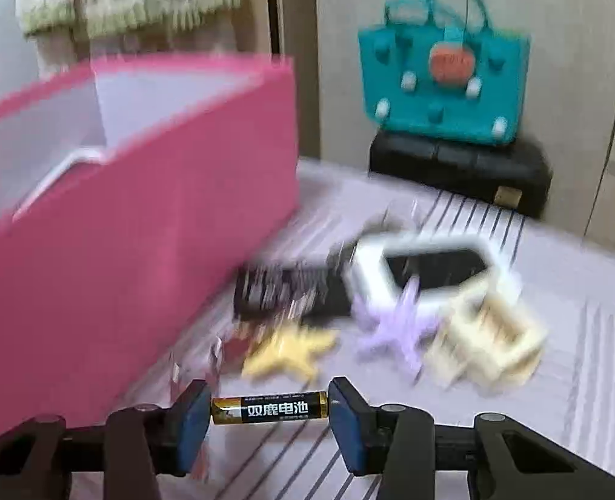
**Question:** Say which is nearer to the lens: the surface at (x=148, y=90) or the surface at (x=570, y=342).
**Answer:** the surface at (x=570, y=342)

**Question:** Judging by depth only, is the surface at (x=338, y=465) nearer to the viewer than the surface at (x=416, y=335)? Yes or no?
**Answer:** yes

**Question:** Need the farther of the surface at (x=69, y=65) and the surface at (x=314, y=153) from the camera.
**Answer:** the surface at (x=314, y=153)

